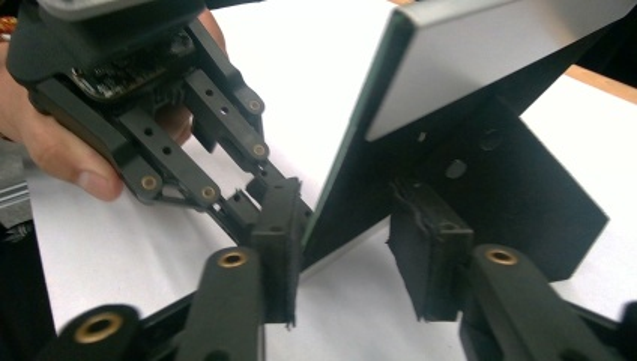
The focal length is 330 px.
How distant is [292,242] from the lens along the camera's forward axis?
0.074 metres

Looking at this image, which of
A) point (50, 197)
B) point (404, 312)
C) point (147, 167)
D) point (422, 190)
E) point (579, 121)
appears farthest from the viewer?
point (579, 121)

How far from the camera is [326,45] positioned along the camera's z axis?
0.392 metres

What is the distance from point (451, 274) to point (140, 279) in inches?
6.65

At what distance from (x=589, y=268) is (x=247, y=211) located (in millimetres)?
208

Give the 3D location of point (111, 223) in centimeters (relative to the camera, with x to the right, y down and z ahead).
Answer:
(-12.9, 2.7, 20.3)

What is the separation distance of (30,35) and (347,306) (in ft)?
0.604

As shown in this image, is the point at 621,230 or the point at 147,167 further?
the point at 621,230

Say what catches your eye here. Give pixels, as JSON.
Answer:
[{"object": "black stand", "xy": [525, 203]}]

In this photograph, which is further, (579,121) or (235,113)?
(579,121)

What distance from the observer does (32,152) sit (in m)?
0.133

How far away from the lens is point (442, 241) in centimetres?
7.1

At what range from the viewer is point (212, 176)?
0.772 ft

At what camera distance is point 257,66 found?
0.348 m

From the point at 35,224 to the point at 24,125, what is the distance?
97 millimetres

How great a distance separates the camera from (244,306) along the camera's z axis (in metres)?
0.055

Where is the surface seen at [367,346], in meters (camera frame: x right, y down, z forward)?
(0.024, 0.082, 0.160)

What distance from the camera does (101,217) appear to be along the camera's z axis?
0.673 feet
